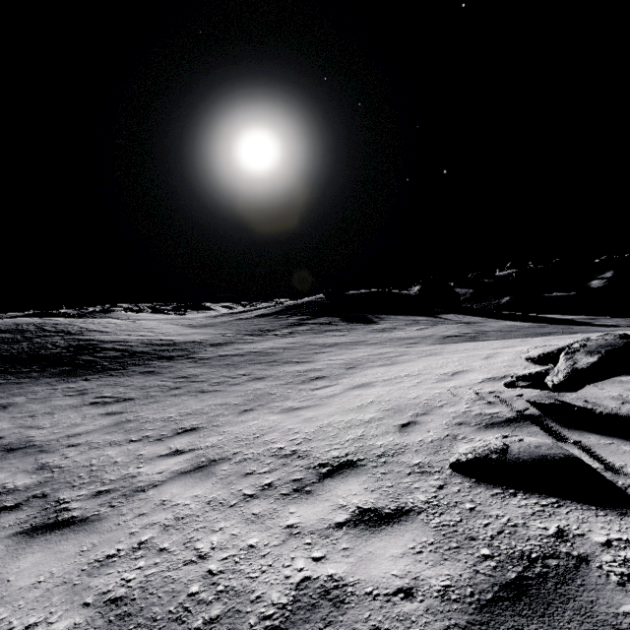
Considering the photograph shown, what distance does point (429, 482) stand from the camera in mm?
3105

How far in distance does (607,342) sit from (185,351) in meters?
16.4

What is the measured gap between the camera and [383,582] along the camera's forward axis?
2098 millimetres

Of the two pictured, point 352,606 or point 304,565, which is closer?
point 352,606

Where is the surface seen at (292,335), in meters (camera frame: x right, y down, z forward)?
(-1.43, 1.30, 20.34)

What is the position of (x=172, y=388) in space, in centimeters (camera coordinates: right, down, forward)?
(-467, 241, 1034)

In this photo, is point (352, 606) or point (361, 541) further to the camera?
point (361, 541)

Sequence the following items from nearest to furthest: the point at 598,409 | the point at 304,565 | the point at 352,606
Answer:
the point at 352,606, the point at 304,565, the point at 598,409

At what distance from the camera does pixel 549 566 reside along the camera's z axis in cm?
196

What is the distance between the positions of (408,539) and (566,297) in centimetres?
7529

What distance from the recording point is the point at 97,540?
3.30 metres

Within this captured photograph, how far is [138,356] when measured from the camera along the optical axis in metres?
15.6

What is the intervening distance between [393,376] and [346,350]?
6350 mm

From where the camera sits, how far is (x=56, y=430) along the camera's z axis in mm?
7520

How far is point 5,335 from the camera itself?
799 inches

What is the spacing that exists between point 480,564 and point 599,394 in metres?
3.47

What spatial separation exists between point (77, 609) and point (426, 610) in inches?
103

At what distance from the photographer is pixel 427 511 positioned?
2.70m

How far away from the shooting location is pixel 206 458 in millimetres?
5059

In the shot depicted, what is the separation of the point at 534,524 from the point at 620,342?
117 inches

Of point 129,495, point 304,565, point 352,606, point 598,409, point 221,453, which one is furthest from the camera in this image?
point 221,453

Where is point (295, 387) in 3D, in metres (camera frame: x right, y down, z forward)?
(-0.54, 2.04, 8.90)
